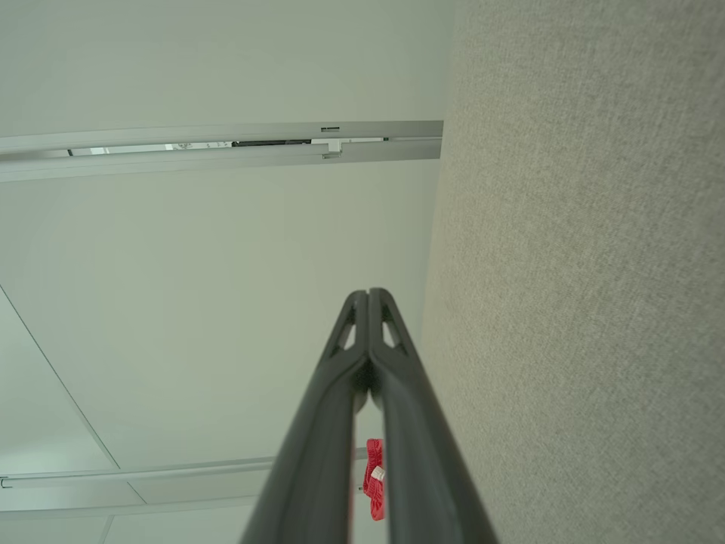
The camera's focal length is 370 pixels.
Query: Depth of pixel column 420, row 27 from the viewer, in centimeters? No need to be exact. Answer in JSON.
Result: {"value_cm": 64}
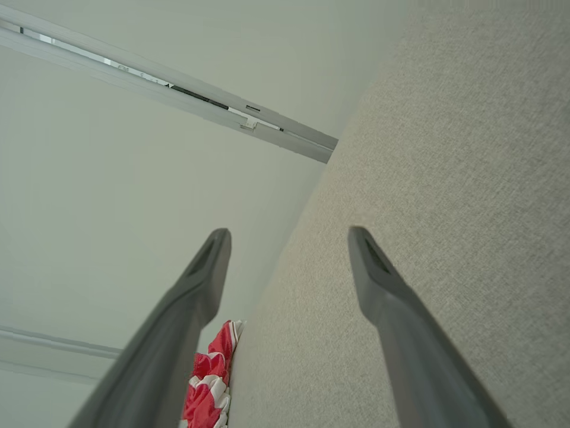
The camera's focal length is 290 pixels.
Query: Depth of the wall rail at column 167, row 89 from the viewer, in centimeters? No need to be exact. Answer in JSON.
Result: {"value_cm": 68}
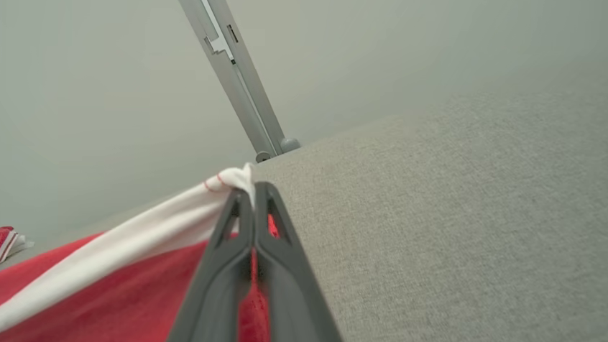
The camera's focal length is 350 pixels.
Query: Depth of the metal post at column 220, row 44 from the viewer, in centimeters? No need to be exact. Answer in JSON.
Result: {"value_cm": 66}
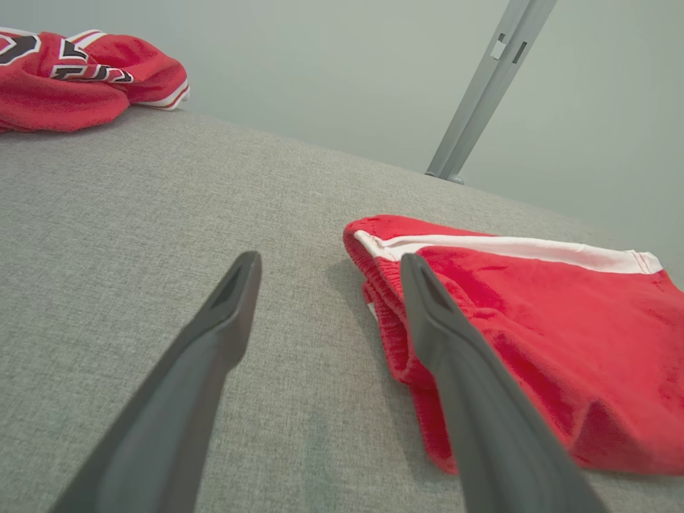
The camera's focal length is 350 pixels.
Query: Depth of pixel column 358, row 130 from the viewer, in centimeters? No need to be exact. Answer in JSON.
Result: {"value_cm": 66}
